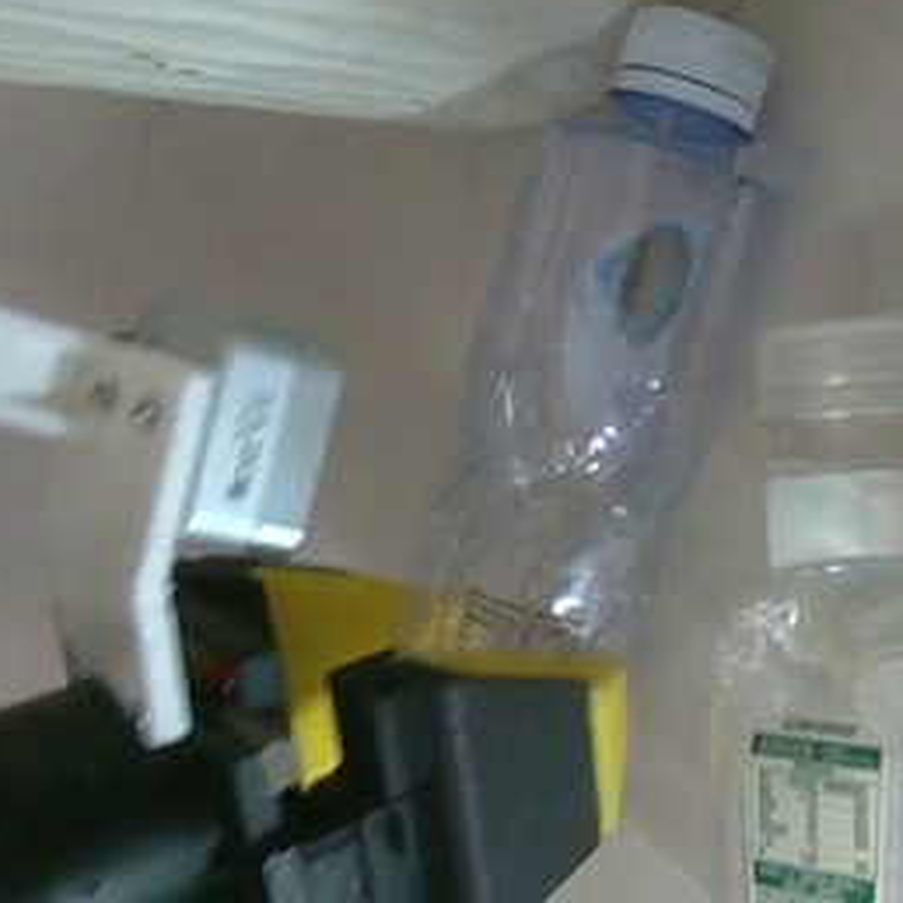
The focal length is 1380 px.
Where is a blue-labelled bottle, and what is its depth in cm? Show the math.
Location: (610, 351)
Edge pixels: (487, 311), (725, 382)
Size in the image = √((725 − 487)² + (382 − 311)²) = 248 px
Actual size ≈ 5.7 cm
Depth = focal length × actual size ÷ size in the image = 1380 × 5.7 ÷ 248 = 31.7 cm
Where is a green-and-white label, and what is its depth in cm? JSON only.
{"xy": [813, 775], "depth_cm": 26.4}
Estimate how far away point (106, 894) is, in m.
0.244
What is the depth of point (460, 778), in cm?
25.0
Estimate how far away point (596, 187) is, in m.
0.295
